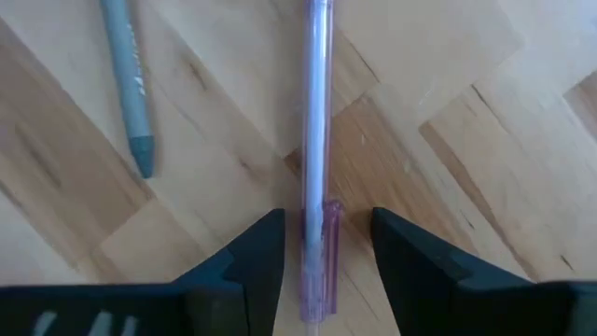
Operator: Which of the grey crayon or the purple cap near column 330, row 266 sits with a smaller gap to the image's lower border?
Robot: the purple cap
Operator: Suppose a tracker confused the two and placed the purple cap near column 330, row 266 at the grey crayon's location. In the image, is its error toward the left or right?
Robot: left
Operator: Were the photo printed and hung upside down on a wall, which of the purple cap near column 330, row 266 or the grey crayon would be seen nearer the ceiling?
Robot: the purple cap
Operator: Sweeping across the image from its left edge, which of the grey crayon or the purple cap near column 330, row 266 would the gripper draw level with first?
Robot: the grey crayon
